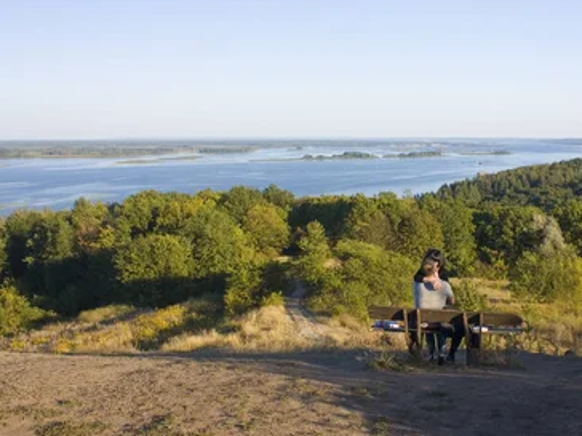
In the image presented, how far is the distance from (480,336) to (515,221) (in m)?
33.3

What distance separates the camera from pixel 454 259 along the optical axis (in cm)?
3758

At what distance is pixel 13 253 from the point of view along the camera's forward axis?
46.6m

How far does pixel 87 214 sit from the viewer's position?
1794 inches

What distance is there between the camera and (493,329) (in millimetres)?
8216

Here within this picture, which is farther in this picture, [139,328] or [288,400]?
[139,328]

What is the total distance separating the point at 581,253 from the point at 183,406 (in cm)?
3749

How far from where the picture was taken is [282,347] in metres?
11.6

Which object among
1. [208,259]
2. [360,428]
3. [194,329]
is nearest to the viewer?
[360,428]

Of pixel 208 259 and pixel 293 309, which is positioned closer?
pixel 293 309

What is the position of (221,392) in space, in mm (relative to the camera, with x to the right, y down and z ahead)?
(-746, 1889, 7211)

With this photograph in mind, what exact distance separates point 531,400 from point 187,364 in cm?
461

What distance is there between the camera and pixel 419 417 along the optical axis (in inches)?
238

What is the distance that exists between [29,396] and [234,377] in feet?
7.30

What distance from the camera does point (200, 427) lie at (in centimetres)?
598

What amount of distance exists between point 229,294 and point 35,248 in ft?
82.7

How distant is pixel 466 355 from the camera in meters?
9.00

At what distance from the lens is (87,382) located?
26.6ft

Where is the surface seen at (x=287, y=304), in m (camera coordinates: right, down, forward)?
(-0.11, 2.71, 20.71)

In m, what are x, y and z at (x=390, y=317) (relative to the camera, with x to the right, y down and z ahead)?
(1.36, 1.35, 8.88)

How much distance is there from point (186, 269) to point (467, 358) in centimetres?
2364

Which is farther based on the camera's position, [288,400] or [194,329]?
[194,329]

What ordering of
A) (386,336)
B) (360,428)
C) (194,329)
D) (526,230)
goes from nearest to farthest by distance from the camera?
(360,428)
(386,336)
(194,329)
(526,230)
